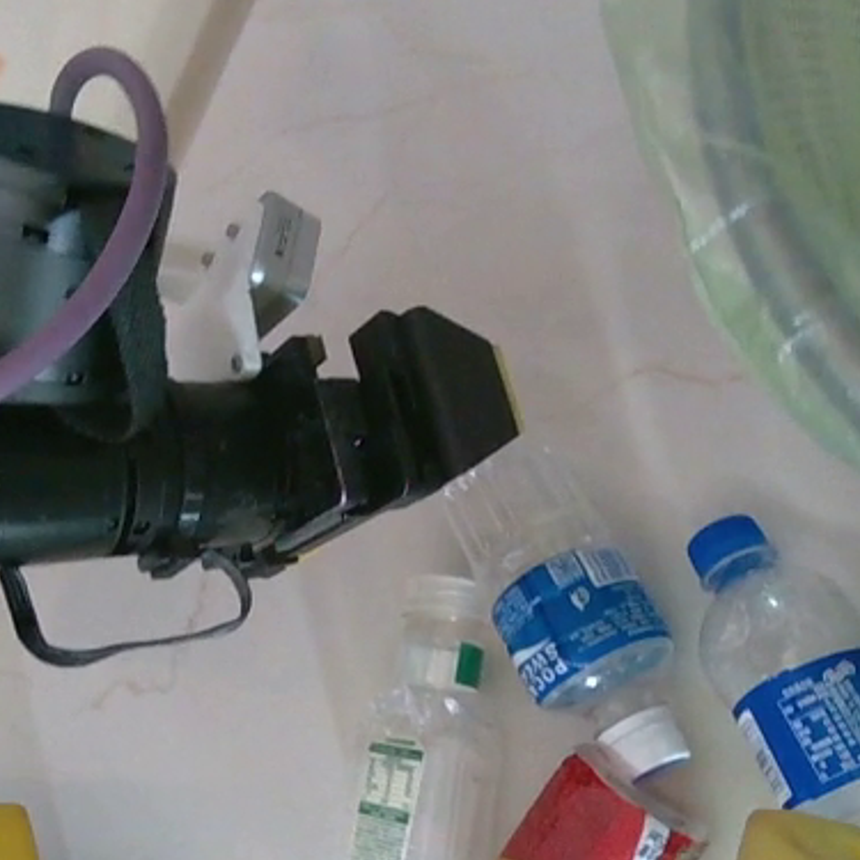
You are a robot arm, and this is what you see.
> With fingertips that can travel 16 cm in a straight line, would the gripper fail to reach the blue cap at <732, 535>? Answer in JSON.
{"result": true}
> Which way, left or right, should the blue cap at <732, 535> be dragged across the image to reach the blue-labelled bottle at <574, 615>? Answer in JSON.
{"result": "left"}
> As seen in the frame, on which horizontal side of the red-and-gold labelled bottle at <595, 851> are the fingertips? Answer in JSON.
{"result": "left"}
